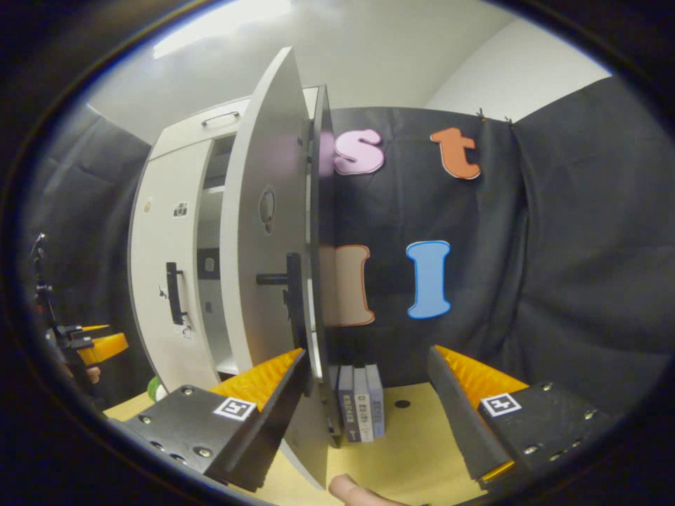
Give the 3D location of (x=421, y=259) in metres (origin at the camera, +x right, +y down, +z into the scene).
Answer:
(0.280, 0.025, 0.718)

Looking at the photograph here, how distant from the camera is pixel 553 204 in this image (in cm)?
50.9

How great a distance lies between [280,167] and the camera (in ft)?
0.79

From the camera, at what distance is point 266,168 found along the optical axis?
0.20 meters

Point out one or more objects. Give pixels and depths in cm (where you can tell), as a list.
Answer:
- black cloth wall [548,266]: 52.6 cm
- tabletop [406,436]

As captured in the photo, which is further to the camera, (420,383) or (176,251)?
(420,383)

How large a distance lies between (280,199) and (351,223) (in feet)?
1.69

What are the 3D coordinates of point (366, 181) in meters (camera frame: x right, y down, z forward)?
(0.096, -0.282, 0.746)

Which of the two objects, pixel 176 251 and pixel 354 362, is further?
pixel 354 362

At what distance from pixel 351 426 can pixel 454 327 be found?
20.63 inches

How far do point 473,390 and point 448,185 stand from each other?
0.81 m

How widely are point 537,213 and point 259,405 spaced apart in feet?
3.18

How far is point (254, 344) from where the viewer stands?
0.486 ft

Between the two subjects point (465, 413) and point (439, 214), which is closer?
point (465, 413)

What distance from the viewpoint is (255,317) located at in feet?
0.53

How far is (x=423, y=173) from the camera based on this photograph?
28.57 inches

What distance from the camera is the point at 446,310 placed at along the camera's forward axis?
0.70m

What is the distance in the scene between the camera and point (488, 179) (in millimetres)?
693
